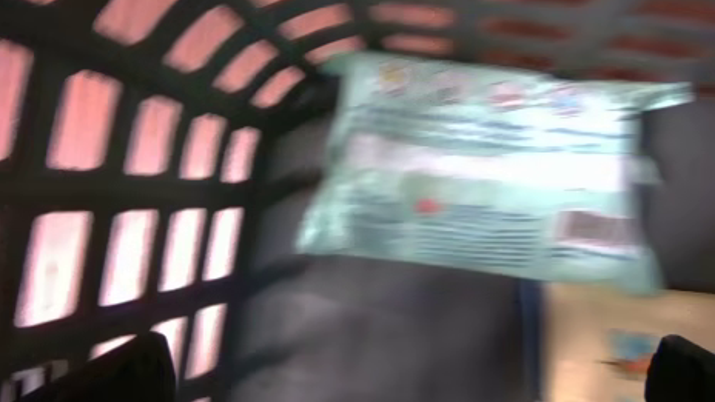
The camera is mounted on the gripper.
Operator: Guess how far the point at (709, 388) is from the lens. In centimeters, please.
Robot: Its depth is about 7.2 cm.
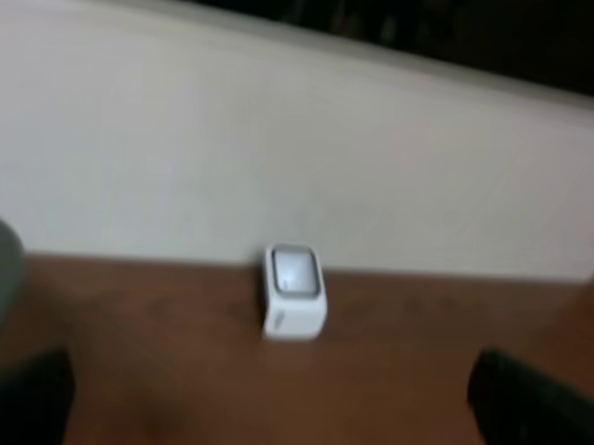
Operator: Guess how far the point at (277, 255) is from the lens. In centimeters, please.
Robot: Its depth is about 63.2 cm.
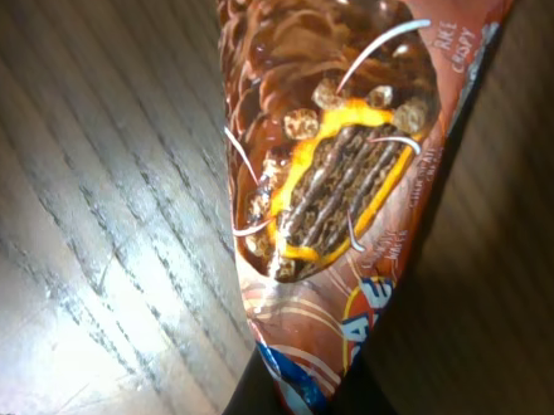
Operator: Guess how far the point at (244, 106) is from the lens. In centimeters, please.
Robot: Its depth is about 7.8 cm.
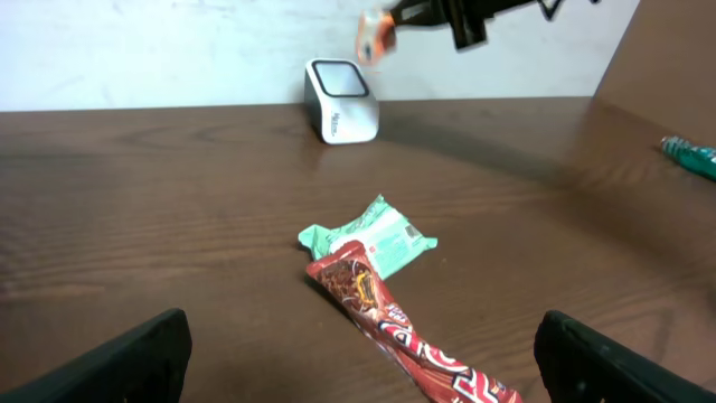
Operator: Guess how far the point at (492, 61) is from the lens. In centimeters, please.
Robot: Its depth is about 75.8 cm.
